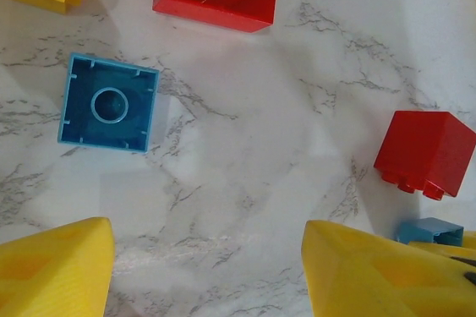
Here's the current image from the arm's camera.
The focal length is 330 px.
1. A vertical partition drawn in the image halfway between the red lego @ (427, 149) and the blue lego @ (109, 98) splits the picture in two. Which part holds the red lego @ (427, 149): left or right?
right
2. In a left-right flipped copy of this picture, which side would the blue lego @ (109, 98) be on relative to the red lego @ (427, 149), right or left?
right
